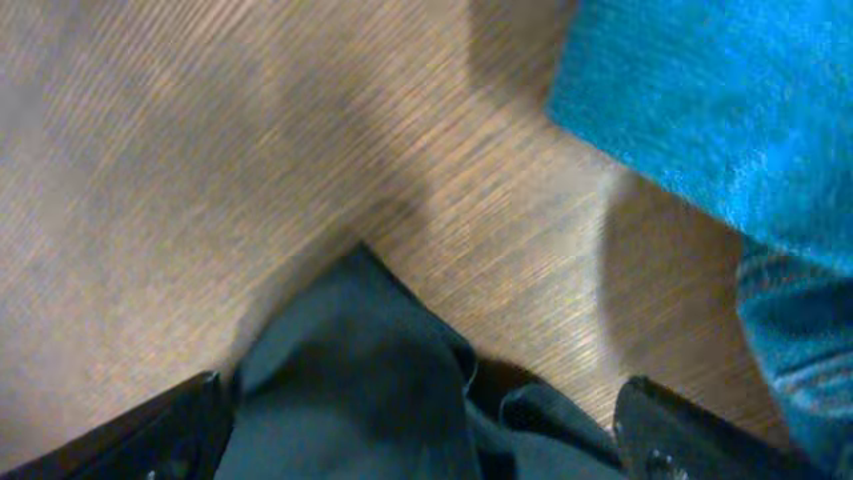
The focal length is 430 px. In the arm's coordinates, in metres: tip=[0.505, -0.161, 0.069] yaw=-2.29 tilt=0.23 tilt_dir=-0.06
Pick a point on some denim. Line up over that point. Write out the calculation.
Denim: pixel (703, 88)
Where the gripper would land: (450, 283)
Error right in the image ≈ 0.059 m
Error up in the image ≈ 0.066 m
Image right, in the arm's axes = (cos(yaw), sin(yaw)) = (cos(-2.29), sin(-2.29)) = (-0.659, -0.752)
Image up, in the arm's axes = (-sin(yaw), cos(yaw)) = (0.752, -0.659)
Move = error right * image right + error up * image up = 0.059 * (-0.659, -0.752) + 0.066 * (0.752, -0.659) = (0.011, -0.088) m
Target = tip + move = (0.505, -0.161) + (0.011, -0.088) = (0.516, -0.249) m
Length of the move = sqrt(0.011^2 + (-0.088)^2) = 0.089 m
Lined up before moving (within 0.02 m)? 0.089 >= 0.02, so no
